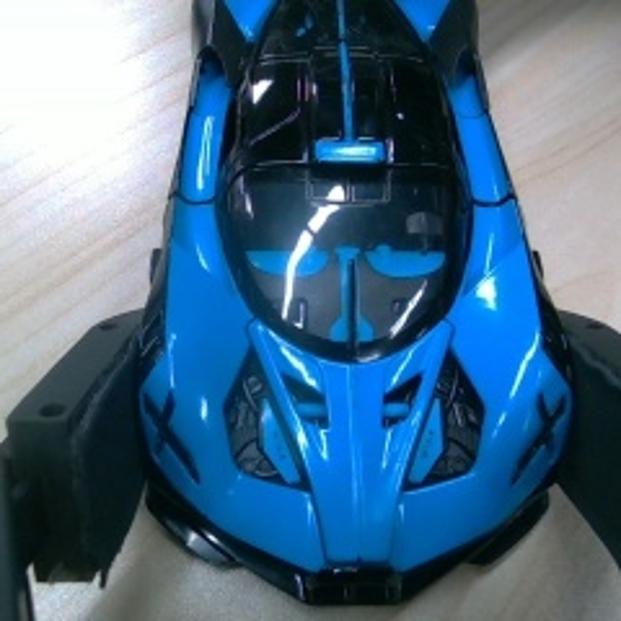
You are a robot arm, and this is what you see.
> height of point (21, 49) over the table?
Its height is 0.0 inches.
